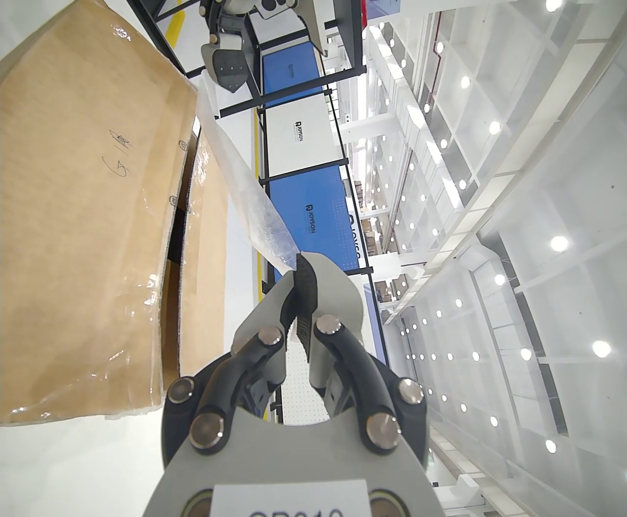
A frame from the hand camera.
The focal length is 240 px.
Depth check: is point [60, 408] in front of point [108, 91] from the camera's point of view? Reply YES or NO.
YES

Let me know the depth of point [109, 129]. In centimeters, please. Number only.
16.7

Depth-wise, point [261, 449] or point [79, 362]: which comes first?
point [261, 449]

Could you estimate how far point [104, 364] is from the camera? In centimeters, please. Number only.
13.9

